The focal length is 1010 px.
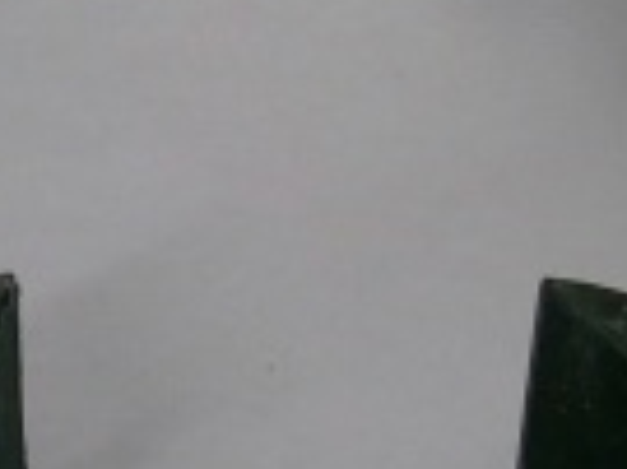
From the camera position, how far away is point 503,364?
18.7 centimetres

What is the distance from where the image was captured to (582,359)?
97 mm

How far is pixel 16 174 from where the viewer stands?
0.166 metres

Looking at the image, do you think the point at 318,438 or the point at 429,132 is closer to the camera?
the point at 318,438

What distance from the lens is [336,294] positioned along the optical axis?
180 millimetres

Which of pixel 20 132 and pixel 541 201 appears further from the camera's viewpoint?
pixel 541 201

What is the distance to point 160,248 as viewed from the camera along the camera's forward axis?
170mm

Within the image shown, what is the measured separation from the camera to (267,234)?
0.591ft

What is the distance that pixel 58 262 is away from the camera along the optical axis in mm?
161

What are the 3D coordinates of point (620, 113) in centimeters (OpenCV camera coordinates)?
(6.6, -2.6, 23.5)

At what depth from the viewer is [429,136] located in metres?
0.208

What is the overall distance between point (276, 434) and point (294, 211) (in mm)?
44

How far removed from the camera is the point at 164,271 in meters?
0.168

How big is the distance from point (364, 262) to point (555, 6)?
0.093 m

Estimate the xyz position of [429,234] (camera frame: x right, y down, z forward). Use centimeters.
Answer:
(2.1, 0.0, 19.5)

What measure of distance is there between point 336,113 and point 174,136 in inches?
1.38

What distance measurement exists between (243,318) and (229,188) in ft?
0.084

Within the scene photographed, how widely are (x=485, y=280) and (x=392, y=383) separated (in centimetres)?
3.2

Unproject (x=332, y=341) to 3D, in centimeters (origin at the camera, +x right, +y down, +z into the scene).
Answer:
(0.3, 1.9, 17.4)

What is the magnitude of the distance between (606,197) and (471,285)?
4.4 cm
